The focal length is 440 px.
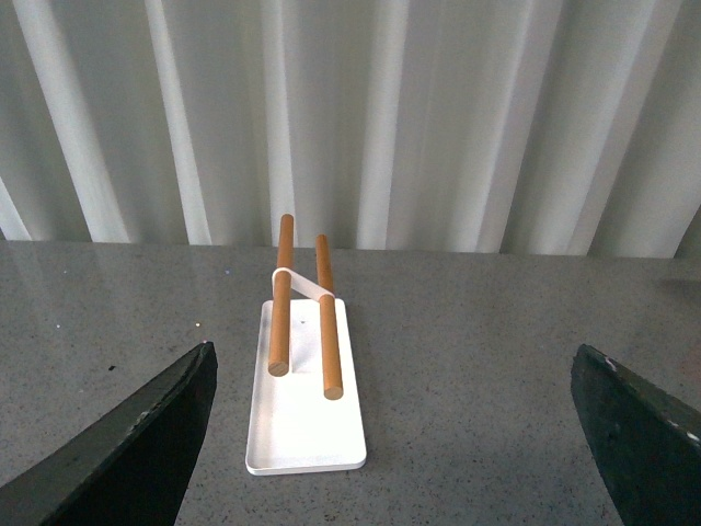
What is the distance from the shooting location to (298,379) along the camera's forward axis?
1.576 feet

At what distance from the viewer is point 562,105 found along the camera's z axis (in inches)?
25.43

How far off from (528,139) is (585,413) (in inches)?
25.85

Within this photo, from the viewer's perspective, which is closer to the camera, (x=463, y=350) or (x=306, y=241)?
(x=463, y=350)

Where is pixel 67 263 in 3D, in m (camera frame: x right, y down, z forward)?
(-0.436, -0.010, 0.668)

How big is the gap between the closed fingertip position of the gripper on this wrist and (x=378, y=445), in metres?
0.344

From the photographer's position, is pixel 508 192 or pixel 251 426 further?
pixel 508 192

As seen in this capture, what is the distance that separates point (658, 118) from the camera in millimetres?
658

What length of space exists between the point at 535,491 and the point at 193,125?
592 millimetres

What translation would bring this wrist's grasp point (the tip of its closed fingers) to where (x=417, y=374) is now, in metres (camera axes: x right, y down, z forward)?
(0.068, 0.098, 0.397)

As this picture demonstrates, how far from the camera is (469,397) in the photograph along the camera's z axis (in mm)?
470

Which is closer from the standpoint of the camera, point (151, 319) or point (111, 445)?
point (111, 445)

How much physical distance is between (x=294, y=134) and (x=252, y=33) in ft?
0.456

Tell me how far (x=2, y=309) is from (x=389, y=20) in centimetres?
62.7

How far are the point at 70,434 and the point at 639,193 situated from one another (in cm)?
85.8

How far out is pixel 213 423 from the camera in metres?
0.426

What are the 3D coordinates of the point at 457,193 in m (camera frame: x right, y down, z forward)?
(0.175, -0.125, 0.716)

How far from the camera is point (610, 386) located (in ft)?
0.283

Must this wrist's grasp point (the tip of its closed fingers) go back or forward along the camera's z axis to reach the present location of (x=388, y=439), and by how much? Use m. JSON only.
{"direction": "forward", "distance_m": 0.318}

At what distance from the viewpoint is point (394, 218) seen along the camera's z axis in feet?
2.336

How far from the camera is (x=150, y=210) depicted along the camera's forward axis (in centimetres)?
73.3

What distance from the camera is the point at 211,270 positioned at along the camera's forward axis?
0.668 meters

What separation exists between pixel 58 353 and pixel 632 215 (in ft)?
2.884

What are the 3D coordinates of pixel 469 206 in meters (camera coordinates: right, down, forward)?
(0.194, -0.103, 0.713)

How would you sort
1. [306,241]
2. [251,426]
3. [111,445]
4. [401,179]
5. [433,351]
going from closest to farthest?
1. [111,445]
2. [251,426]
3. [433,351]
4. [401,179]
5. [306,241]

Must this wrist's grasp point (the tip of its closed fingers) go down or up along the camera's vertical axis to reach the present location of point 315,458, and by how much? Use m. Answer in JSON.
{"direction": "down", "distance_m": 0.150}

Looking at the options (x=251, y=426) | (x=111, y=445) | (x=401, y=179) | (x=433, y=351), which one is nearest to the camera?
(x=111, y=445)
